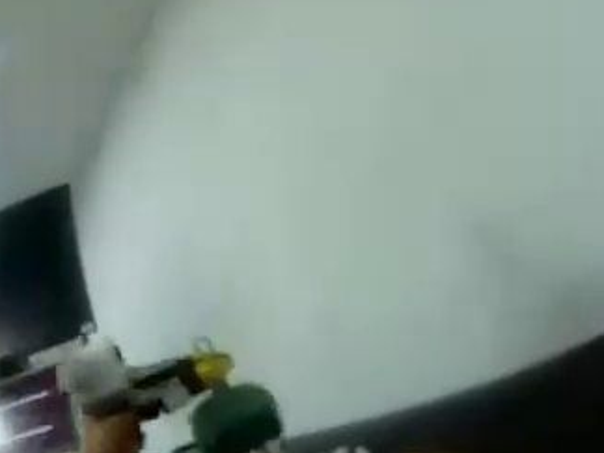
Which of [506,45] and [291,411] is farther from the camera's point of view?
[291,411]

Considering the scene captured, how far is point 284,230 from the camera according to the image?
92.2 cm

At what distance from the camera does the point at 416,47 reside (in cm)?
66.6

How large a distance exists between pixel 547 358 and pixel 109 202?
1.845 m

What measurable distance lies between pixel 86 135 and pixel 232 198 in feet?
3.803

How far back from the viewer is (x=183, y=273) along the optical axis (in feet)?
4.143

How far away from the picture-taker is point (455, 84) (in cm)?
61.9

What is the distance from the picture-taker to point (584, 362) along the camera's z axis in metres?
0.368

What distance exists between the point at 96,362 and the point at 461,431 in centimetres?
40.5

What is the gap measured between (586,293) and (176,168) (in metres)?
1.186

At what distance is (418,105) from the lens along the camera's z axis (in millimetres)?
673

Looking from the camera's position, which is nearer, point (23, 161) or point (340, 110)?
point (340, 110)

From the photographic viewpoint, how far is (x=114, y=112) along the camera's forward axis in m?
1.683

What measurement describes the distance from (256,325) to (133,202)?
86.2 centimetres

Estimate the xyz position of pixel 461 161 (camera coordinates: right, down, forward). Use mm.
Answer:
(263, -115, 620)

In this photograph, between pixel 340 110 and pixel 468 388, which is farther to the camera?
pixel 340 110

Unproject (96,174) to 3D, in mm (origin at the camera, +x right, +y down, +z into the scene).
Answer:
(-1083, -300, 1870)

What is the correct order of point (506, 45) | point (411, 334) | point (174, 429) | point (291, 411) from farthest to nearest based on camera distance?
1. point (174, 429)
2. point (291, 411)
3. point (411, 334)
4. point (506, 45)

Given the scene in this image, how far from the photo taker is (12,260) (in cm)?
78.5

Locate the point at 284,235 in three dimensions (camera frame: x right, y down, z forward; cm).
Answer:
(-4.1, 2.1, 92.0)

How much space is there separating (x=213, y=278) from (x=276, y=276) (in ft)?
0.908

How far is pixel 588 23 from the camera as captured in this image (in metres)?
0.439

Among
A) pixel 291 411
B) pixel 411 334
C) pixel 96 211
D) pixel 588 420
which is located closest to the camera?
pixel 588 420
